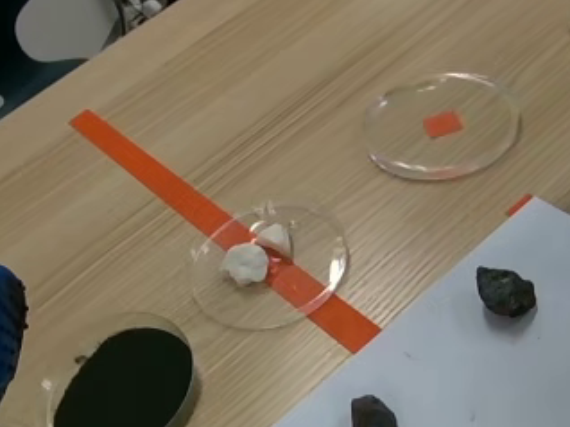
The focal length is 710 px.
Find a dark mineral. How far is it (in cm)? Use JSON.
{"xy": [506, 293], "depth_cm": 32.4}
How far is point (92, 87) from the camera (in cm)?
57.1
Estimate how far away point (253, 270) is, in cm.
38.5
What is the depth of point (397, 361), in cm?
33.7
